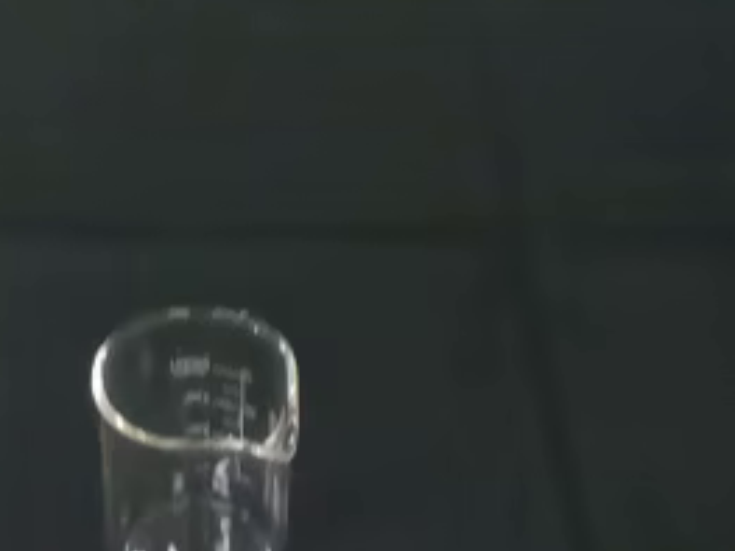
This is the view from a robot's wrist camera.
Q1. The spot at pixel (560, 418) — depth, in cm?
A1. Roughly 69.4 cm.

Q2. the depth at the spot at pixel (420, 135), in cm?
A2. Roughly 83.1 cm.

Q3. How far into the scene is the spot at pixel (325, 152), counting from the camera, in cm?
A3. Roughly 81.8 cm.

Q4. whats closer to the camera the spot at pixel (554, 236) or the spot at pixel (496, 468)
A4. The spot at pixel (496, 468).

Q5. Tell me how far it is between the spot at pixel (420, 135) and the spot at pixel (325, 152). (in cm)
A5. Roughly 4.9 cm.

